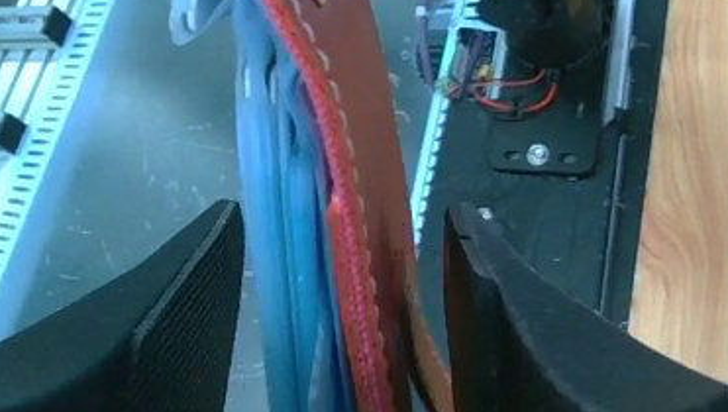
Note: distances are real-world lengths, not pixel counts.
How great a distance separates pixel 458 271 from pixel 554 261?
40.7 centimetres

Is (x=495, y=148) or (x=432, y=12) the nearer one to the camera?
(x=495, y=148)

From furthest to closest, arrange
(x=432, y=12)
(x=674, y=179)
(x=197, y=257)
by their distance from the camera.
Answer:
(x=432, y=12), (x=674, y=179), (x=197, y=257)

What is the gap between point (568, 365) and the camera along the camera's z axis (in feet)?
0.26

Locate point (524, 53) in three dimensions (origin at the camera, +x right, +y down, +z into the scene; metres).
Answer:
(0.103, -0.097, 0.531)

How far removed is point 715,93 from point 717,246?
9.9cm

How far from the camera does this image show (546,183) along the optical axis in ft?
1.74

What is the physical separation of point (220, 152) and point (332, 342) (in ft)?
1.77

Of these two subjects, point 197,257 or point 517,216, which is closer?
point 197,257

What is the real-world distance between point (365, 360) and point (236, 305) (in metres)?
0.03

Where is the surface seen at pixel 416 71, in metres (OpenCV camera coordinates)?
(0.038, -0.097, 0.600)

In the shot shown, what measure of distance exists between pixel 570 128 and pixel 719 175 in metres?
0.09

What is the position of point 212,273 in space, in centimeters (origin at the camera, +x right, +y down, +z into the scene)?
(-2.0, 0.9, 11.6)

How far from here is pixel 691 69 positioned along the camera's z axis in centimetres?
52.2

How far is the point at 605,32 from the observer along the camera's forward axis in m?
0.54

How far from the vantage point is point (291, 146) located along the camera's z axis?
0.372ft

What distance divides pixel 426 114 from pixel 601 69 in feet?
0.40

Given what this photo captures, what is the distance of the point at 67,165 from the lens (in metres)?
0.70

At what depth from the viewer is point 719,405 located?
0.123 ft

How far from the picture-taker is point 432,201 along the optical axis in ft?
1.83

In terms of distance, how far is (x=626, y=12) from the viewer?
55.4 cm

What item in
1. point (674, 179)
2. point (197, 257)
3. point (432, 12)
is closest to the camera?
point (197, 257)
